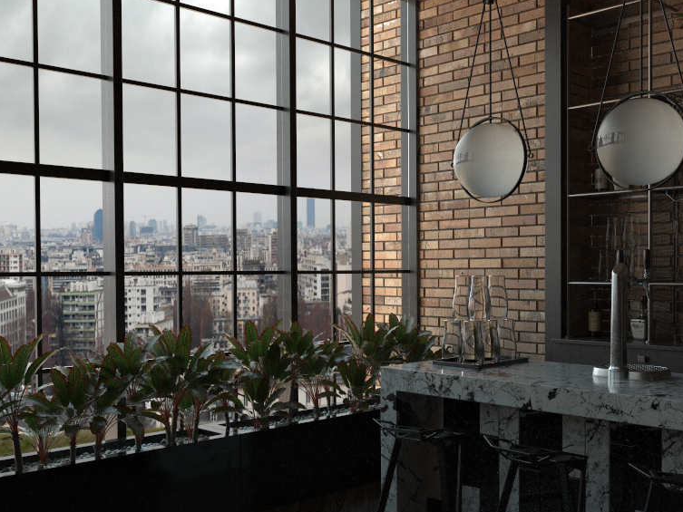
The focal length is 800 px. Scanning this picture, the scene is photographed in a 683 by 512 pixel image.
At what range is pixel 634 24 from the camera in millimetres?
5290

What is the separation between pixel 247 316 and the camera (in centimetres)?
512

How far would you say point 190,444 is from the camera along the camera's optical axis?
415 centimetres

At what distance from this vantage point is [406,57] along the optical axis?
6.17 metres

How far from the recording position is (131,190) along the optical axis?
15.1 feet

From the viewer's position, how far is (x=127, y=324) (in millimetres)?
4559

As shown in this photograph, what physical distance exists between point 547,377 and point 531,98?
2.66m

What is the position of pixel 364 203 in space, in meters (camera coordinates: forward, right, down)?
(5.84, 0.17, -0.38)

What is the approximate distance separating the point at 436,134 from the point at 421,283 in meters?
1.12

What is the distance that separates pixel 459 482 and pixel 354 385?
2.01 metres

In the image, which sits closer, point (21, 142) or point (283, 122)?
point (21, 142)

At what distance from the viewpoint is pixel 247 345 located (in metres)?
4.71

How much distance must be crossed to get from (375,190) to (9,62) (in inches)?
105

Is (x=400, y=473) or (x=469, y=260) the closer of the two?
(x=400, y=473)

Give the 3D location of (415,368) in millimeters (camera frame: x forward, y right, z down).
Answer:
(3625, 338, 511)

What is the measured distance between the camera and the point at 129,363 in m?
3.98

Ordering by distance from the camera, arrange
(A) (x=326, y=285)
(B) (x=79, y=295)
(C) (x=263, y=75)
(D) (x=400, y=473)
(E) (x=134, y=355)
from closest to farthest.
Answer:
(D) (x=400, y=473) → (E) (x=134, y=355) → (B) (x=79, y=295) → (C) (x=263, y=75) → (A) (x=326, y=285)

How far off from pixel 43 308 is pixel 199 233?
3.38ft

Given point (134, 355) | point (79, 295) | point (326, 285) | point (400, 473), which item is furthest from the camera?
point (326, 285)

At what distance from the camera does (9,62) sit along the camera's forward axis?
415 cm

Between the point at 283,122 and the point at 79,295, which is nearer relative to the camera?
the point at 79,295

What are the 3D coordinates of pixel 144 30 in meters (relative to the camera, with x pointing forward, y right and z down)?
(4.67, -1.12, -1.28)

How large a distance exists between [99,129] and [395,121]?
2.37 metres
